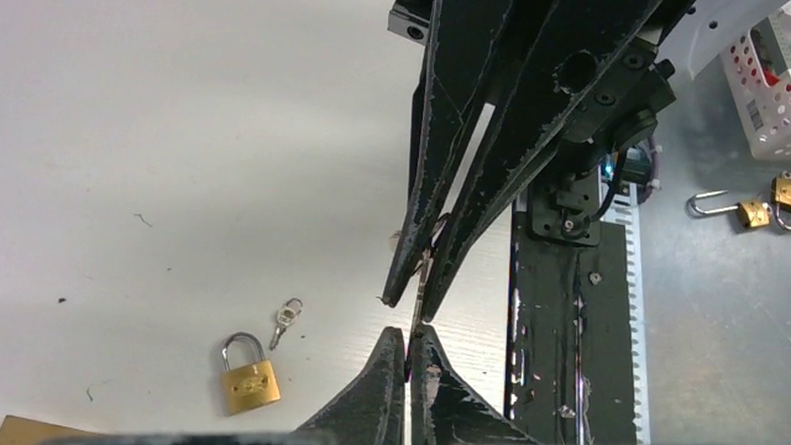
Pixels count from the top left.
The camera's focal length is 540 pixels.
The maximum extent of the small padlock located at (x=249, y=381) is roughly 0.059 metres.
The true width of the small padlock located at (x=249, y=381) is 0.037 metres.
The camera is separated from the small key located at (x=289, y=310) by 0.420 metres.
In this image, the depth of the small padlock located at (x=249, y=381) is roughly 0.388 metres.
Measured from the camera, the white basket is 0.543 metres away.
